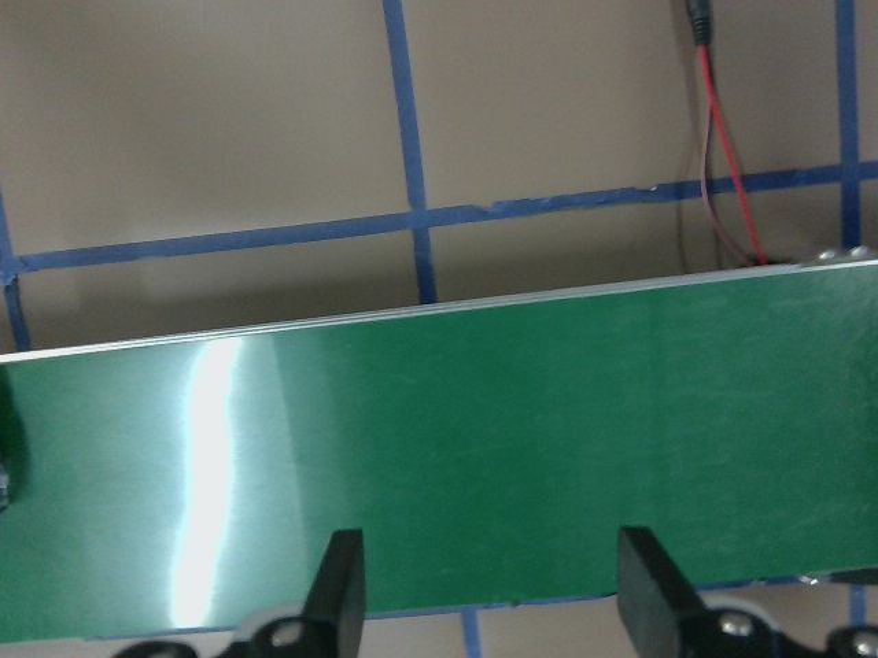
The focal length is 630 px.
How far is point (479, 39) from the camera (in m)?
0.336
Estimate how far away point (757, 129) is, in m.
0.339
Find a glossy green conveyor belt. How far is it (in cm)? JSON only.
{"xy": [489, 439], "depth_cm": 30.2}
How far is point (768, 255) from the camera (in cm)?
35.0
